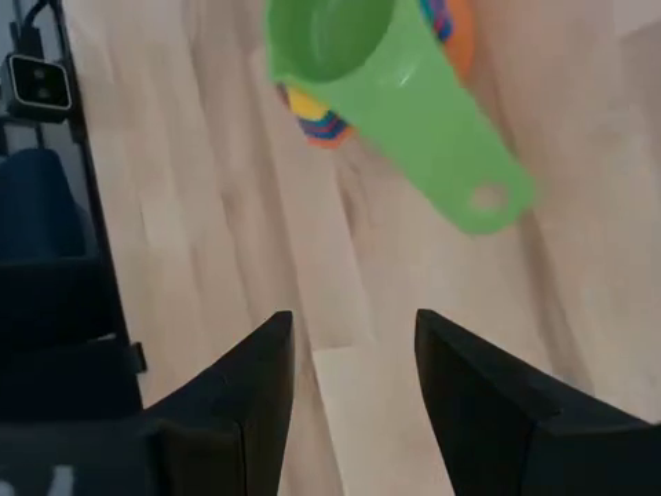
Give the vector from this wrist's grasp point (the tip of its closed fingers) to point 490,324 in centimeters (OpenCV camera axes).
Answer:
(6.7, 1.6, 9.8)

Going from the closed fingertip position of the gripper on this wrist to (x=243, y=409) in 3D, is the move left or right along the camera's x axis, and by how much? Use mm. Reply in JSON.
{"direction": "left", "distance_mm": 18}

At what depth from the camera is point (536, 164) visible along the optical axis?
7.56 inches

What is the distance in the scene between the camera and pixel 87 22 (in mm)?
374

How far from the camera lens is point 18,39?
1.238ft

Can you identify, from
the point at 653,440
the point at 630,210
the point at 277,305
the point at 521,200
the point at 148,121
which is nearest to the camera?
the point at 653,440

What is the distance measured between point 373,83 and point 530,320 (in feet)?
0.40

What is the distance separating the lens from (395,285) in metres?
0.23

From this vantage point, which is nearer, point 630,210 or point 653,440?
point 653,440

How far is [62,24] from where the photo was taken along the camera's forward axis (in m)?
0.40

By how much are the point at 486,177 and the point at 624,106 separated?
5.5 centimetres

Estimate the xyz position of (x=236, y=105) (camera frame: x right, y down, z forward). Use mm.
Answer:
(-61, -91, 284)

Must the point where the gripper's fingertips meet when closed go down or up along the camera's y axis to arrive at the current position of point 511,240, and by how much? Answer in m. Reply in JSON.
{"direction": "up", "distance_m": 0.022}

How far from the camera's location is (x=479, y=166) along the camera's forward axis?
18.9 cm

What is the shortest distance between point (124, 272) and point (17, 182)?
3.115 feet

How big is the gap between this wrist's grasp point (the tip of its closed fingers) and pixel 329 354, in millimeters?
155

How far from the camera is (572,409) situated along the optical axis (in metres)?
0.06

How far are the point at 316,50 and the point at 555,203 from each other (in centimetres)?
11.6

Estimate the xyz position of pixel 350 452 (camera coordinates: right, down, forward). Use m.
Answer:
(0.011, 0.117, 0.255)

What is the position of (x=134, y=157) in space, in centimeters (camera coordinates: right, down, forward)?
(-15.6, -7.2, 34.9)

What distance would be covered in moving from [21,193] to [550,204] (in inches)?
48.50

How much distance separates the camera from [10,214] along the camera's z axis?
3.645ft

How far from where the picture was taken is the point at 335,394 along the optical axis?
25.8 centimetres

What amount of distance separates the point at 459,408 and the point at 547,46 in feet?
0.55

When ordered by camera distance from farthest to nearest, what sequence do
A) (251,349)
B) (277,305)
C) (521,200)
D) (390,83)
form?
(277,305) > (521,200) > (390,83) > (251,349)

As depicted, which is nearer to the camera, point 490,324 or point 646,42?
point 646,42

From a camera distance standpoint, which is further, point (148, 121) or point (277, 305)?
point (148, 121)
